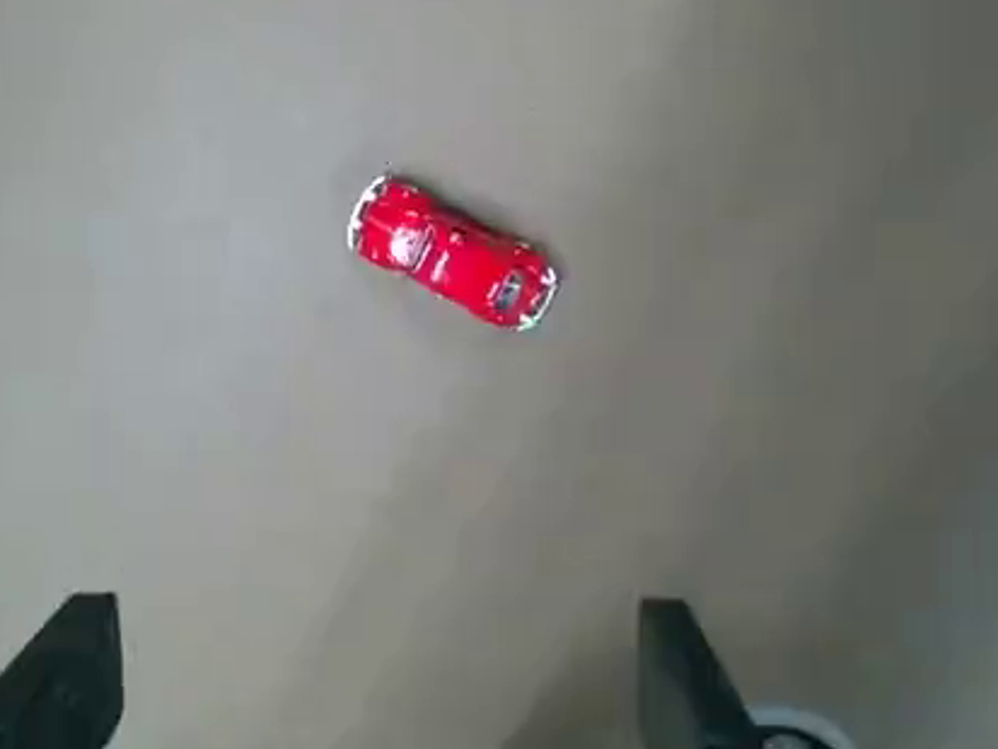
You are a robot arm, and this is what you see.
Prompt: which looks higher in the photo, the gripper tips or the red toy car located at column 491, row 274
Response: the red toy car located at column 491, row 274

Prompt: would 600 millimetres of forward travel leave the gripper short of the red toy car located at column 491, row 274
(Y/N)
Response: N

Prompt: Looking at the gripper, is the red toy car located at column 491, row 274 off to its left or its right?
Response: right

